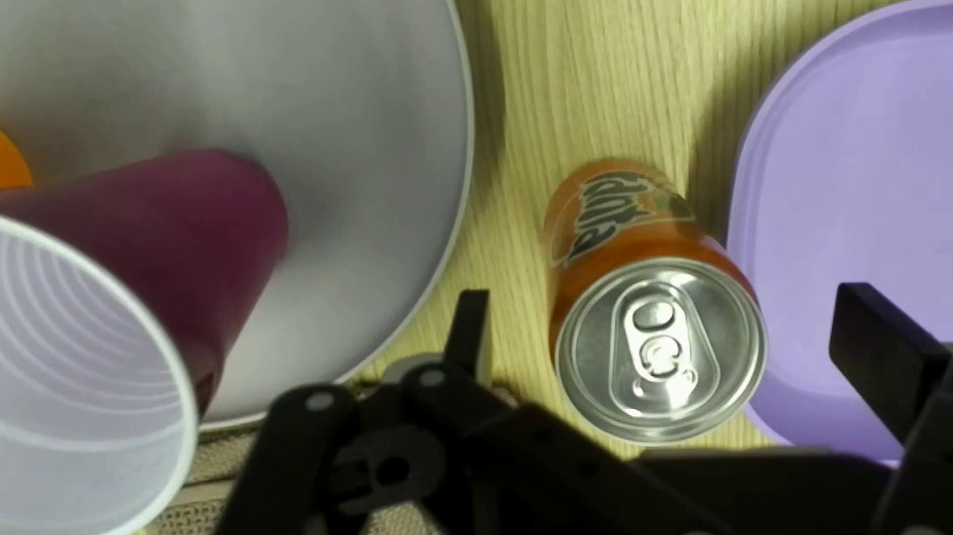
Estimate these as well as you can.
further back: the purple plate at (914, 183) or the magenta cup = the purple plate
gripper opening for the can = 4.9 cm
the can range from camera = 15.8 cm
